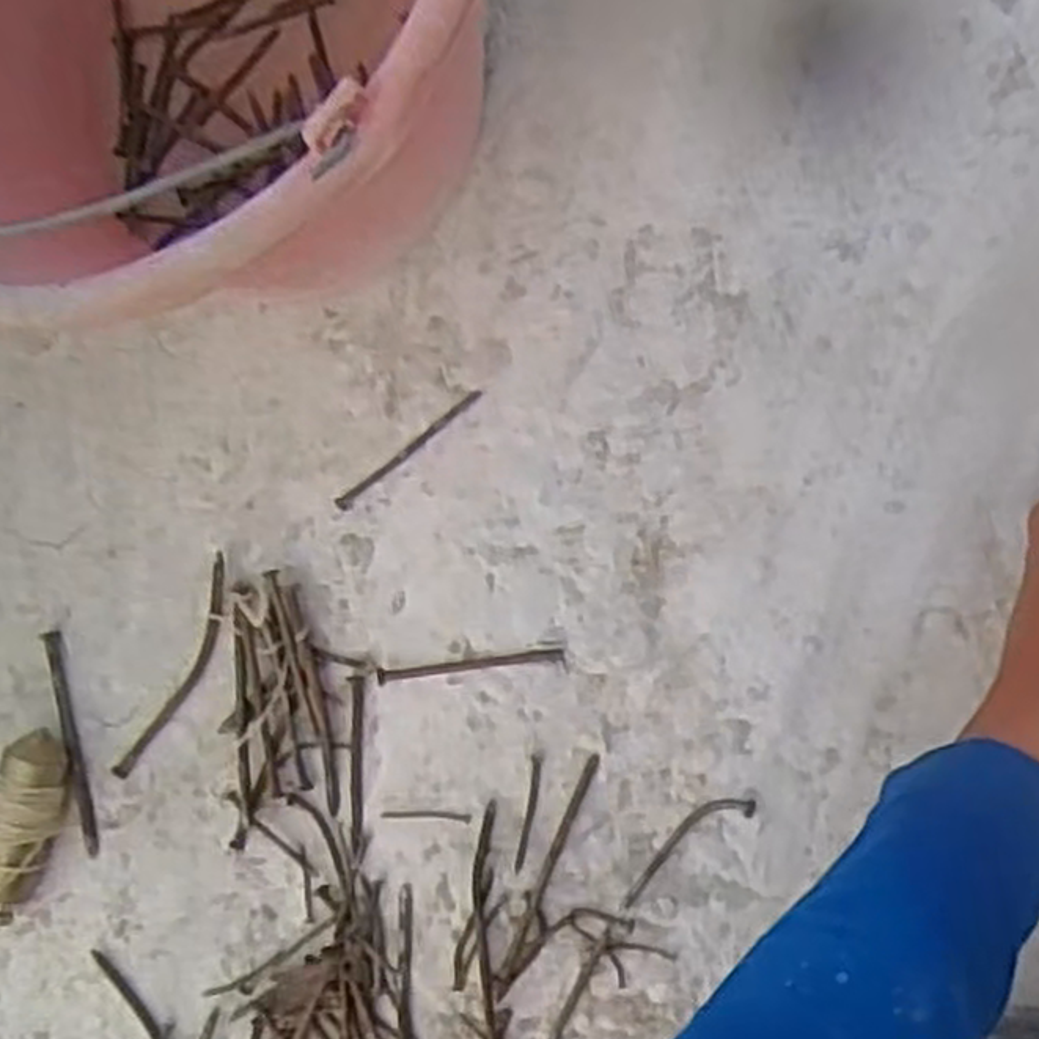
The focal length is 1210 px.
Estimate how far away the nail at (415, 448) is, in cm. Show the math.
Opposite edges: (336, 508), (482, 392)
Actual size ~ 7.5 cm
Size in pixels = sqrt((482 - 336)**2 + (508 - 392)**2) = 186 px
Distance = focal length * actual size / size in pixels = 1210 * 7.5 / 186 = 48.8 cm
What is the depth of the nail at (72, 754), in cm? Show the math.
Opposite edges: (50, 628), (95, 856)
Actual size ~ 9.8 cm
Size in pixels = sqrt((95 - 50)**2 + (856 - 628)**2) = 232 px
Distance = focal length * actual size / size in pixels = 1210 * 9.8 / 232 = 51.1 cm
